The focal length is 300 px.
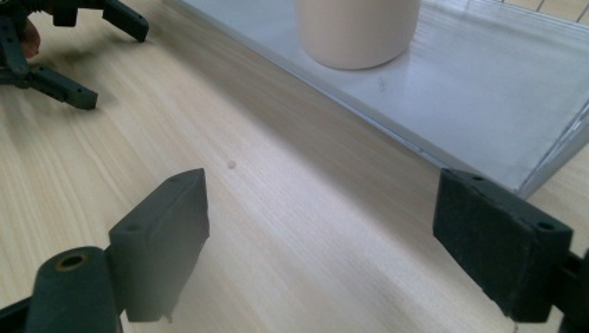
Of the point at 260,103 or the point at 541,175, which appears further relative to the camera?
the point at 260,103

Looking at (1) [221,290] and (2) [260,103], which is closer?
(1) [221,290]

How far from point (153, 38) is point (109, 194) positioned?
18.4cm

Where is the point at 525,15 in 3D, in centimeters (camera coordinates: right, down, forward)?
(17.2, -11.2, 22.3)

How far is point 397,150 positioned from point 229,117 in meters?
0.121

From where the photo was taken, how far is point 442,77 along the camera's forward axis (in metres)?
0.198

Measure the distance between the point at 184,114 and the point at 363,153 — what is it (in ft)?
0.455

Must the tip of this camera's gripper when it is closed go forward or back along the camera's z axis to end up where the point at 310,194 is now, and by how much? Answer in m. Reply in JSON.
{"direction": "forward", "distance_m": 0.065}

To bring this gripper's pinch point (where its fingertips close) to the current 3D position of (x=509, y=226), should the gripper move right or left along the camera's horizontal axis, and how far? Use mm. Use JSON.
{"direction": "right", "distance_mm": 41}

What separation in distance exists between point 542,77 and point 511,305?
18.0 centimetres

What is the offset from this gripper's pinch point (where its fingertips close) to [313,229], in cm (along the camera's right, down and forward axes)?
(0.2, 2.8, 5.3)

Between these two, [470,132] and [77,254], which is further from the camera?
[470,132]

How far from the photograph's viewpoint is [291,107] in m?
0.221

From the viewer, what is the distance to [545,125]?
0.167 metres

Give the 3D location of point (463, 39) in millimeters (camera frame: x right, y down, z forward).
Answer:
(122, -92, 217)

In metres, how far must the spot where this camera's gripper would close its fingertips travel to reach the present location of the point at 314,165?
0.077

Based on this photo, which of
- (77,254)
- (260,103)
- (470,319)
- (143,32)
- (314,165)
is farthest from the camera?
(143,32)

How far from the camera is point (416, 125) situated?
6.99 inches

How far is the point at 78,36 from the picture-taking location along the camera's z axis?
324 millimetres

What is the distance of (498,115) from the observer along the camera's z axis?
0.572 feet

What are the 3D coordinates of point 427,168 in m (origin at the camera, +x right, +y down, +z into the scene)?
(0.078, 0.001, 0.178)

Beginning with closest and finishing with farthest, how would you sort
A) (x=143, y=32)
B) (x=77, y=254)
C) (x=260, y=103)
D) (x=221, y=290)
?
(x=77, y=254)
(x=221, y=290)
(x=260, y=103)
(x=143, y=32)

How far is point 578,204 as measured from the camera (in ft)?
0.506

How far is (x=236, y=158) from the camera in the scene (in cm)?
20.0

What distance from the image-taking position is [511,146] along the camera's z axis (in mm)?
162

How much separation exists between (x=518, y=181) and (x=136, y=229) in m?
0.169
